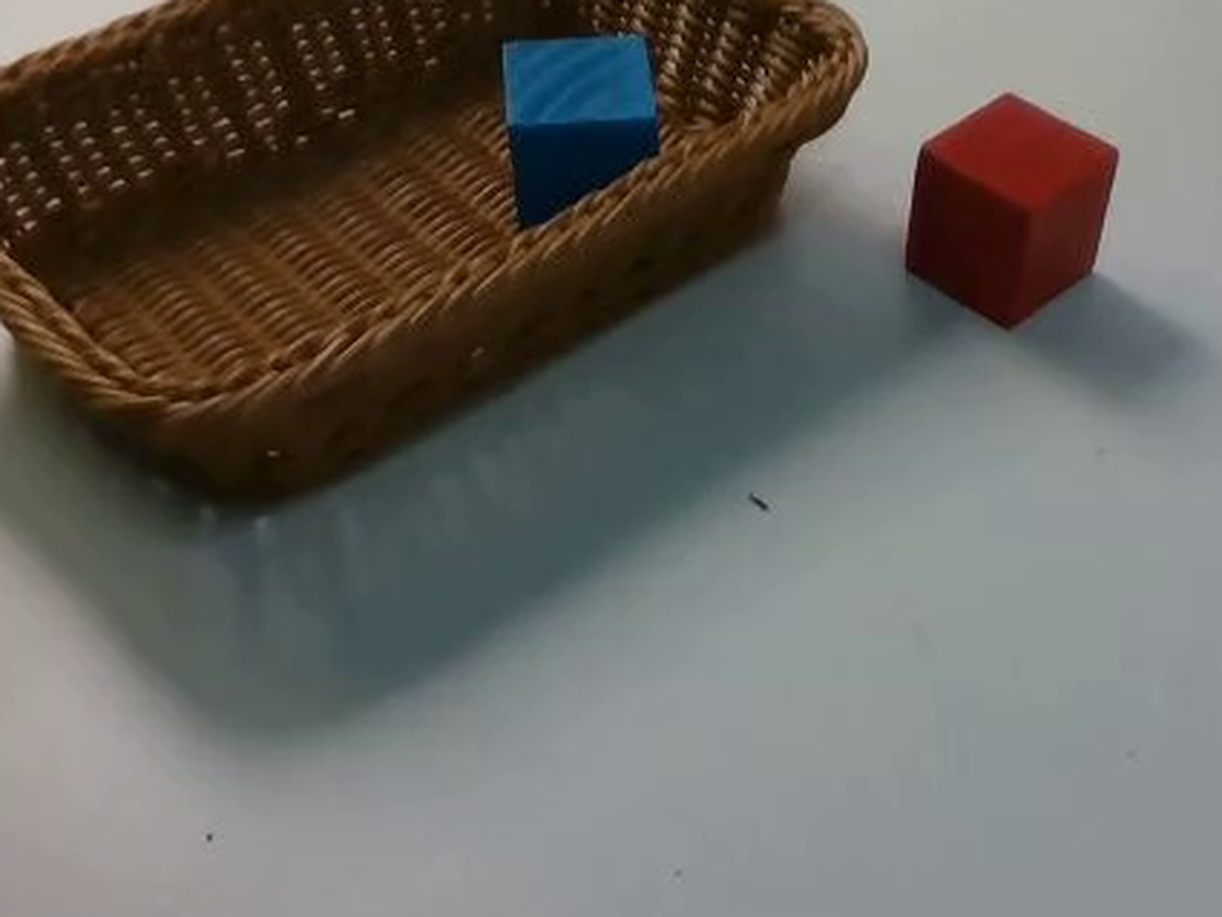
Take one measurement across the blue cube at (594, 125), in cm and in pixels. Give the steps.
Actual size ≈ 5.0 cm
Edge pixels: (509, 134), (660, 119)
Size in the image = √((660 − 509)² + (134 − 119)²) = 152 px
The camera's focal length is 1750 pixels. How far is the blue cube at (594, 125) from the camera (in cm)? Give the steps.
Depth = focal length × actual size / size in the image = 1750 × 5.0 / 152 = 57.6 cm
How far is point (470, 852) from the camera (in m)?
0.461
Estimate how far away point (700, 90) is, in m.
0.667
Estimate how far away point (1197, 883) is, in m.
0.460
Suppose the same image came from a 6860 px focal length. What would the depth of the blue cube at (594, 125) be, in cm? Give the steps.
Depth = focal length × actual size / size in the image = 6860 × 5.0 / 152 = 225.7 cm
